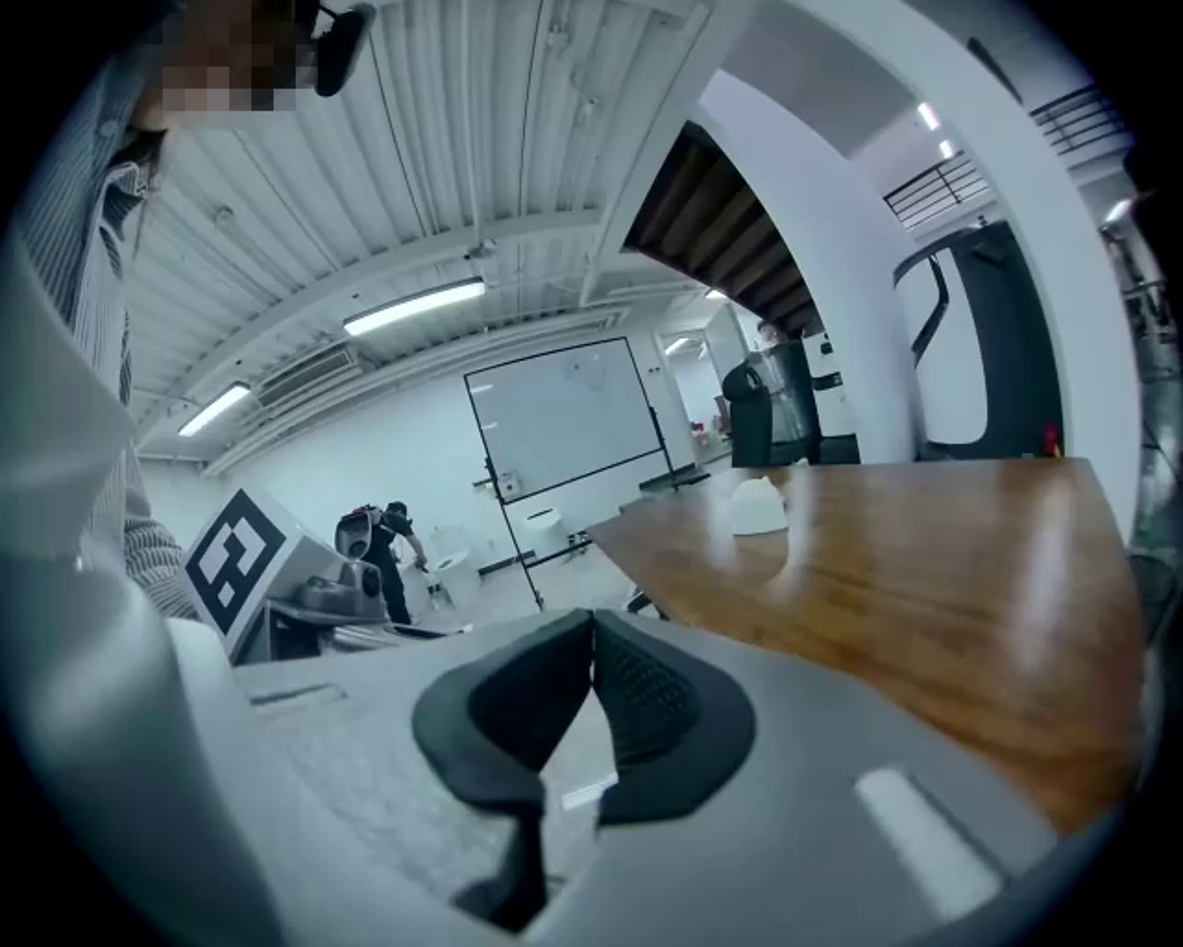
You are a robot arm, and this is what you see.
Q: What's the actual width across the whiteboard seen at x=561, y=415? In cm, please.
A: Approx. 117.0 cm
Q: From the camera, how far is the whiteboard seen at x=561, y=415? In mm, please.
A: Approx. 1827 mm
